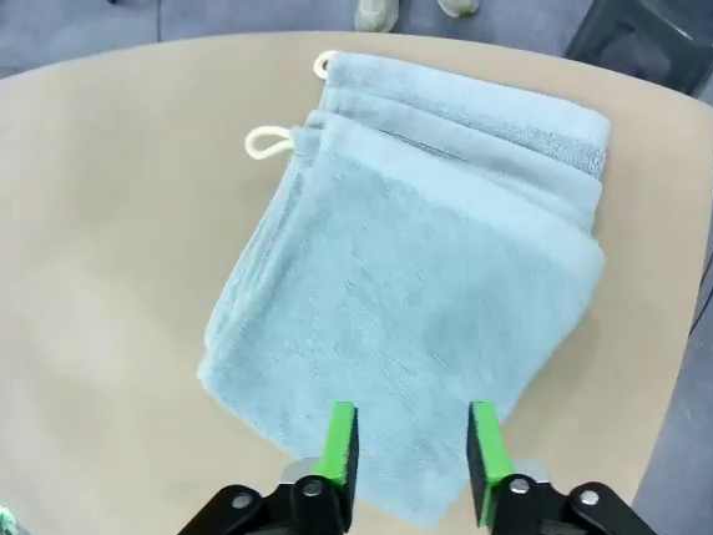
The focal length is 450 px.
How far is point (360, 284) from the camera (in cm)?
24.1
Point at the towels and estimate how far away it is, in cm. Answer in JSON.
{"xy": [411, 250], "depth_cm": 23.6}
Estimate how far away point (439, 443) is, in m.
0.24
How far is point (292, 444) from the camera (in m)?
0.25
